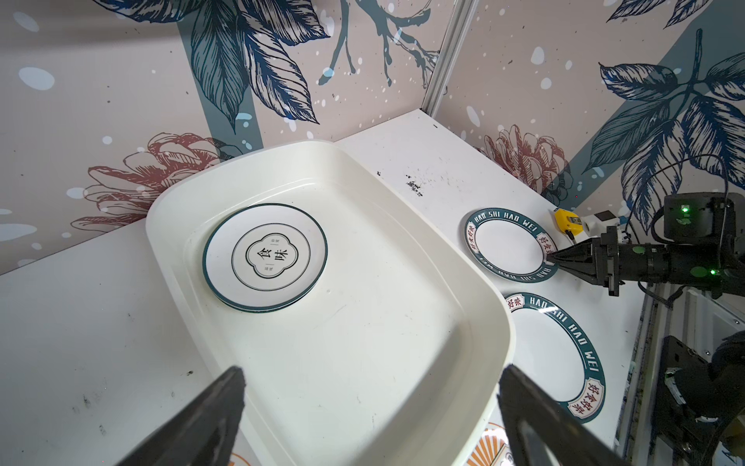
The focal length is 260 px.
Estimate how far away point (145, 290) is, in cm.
36.5
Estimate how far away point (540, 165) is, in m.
0.712
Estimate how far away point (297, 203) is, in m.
0.498
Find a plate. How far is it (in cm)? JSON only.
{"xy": [267, 248], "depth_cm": 41.7}
